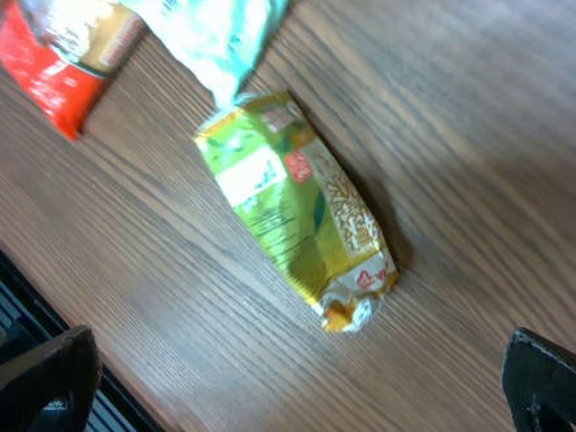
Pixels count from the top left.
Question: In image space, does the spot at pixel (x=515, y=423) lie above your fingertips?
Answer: no

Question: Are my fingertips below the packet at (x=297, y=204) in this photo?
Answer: yes

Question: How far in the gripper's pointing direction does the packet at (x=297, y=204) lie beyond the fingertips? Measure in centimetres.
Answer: 12.3

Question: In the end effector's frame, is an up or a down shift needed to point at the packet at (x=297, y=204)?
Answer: down

